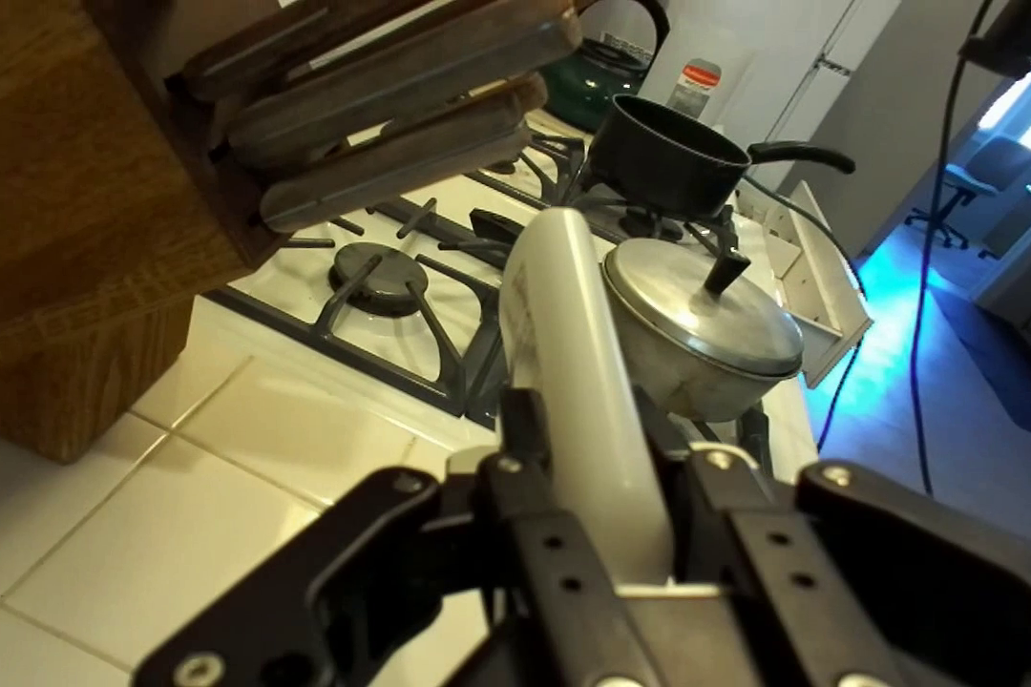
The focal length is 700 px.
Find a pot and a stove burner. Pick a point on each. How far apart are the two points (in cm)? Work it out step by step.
Pot: pixel (708, 337), depth ≈ 47.9 cm
Stove burner: pixel (382, 297), depth ≈ 55.4 cm
Offset across the image ≈ 23.3 cm
Depth offset = 55.4 - 47.9 = 7.5 cm
Straight-line distance = √(offset across the image² + depth offset²) = √(23.3² + 7.5²) = 24.5 cm
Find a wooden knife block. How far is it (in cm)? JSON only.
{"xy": [43, 216], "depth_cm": 24.8}
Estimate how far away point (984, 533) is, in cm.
10.4
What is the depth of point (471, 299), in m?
0.61
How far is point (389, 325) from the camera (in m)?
0.55
